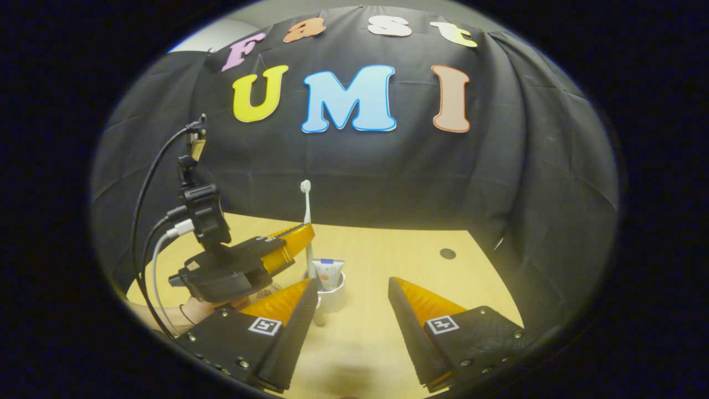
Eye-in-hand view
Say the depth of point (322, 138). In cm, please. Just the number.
60
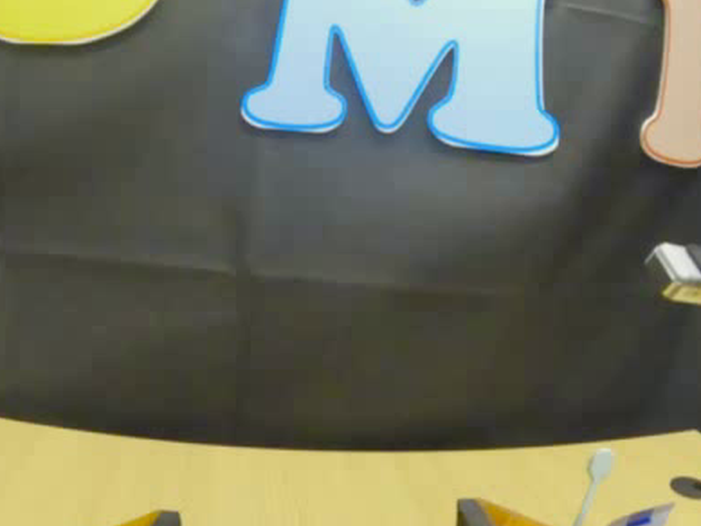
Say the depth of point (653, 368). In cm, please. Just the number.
83
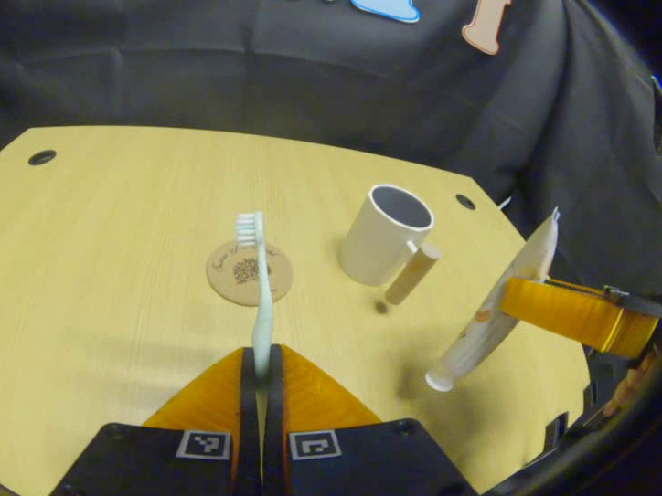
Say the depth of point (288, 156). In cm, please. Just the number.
57
